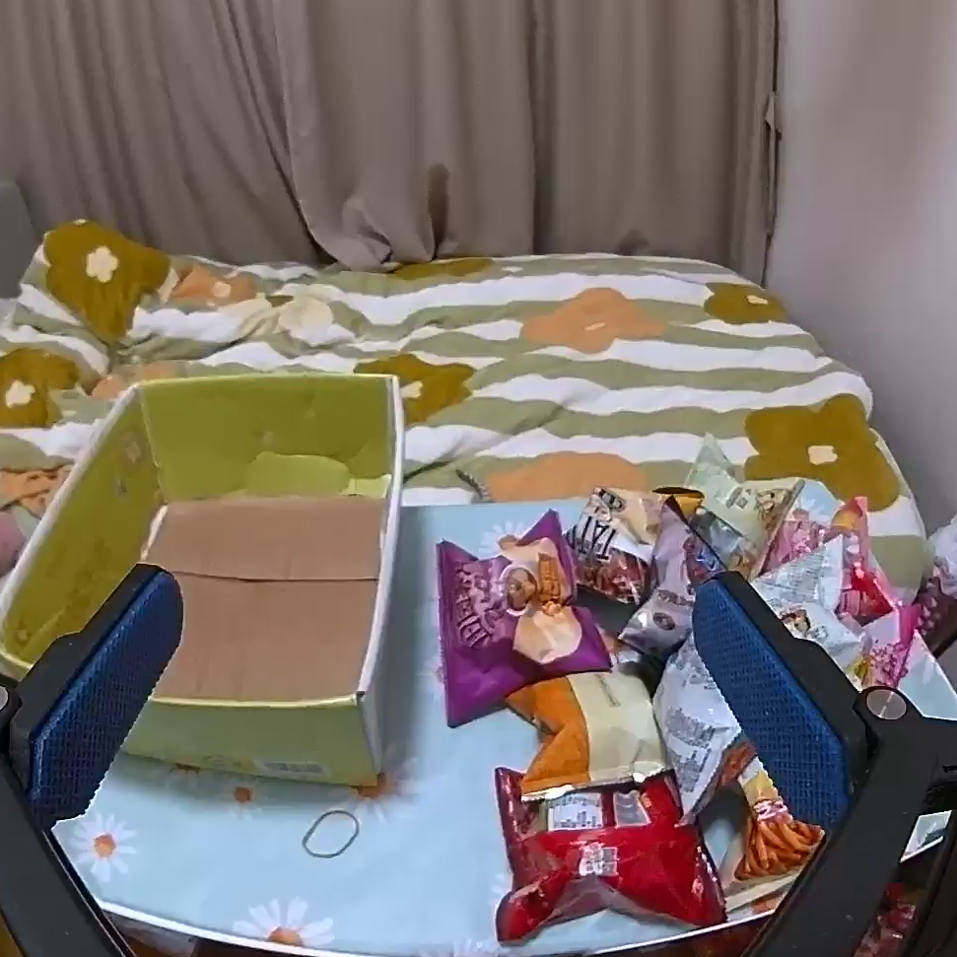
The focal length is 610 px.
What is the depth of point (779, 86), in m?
1.164
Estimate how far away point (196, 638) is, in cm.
38.4
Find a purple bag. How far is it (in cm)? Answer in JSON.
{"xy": [512, 629], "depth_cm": 33.3}
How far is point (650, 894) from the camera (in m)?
0.201
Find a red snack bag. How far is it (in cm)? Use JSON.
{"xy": [616, 847], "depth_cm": 22.6}
